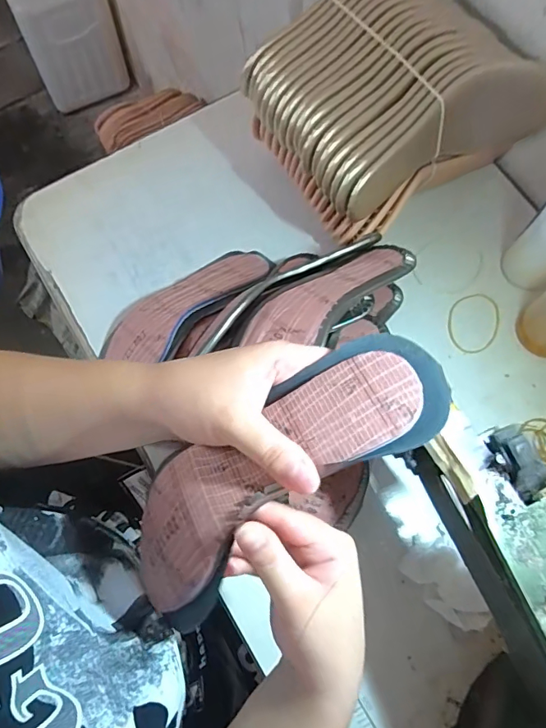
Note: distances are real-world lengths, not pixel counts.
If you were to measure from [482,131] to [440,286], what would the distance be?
0.464 ft

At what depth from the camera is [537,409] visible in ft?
1.626

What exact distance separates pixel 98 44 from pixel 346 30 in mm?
1361

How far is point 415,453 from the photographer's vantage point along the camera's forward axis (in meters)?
0.313

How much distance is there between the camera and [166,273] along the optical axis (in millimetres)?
566

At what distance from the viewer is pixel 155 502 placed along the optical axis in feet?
0.982

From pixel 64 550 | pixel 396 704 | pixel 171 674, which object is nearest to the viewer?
pixel 171 674

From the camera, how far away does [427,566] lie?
0.423 meters

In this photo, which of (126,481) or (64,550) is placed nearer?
(64,550)

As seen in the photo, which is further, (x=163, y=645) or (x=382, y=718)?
(x=382, y=718)

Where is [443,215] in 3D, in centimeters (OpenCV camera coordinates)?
(18.8, -15.2, 59.1)

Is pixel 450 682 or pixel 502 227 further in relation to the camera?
pixel 502 227

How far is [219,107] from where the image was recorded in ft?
2.180

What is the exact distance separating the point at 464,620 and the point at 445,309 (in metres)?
0.319

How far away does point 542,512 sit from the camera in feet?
0.921

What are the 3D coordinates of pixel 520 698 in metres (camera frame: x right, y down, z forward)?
(0.203, 0.277, 0.350)

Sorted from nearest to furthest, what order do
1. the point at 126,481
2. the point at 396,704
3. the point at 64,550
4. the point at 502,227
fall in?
the point at 64,550 → the point at 396,704 → the point at 126,481 → the point at 502,227

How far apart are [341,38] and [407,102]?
88 mm

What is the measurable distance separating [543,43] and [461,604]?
0.526 m

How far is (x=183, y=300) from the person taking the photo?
502 millimetres

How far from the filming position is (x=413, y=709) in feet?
1.232

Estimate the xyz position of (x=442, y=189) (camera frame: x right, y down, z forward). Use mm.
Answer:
(189, -184, 607)

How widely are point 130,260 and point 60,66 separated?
1362 millimetres
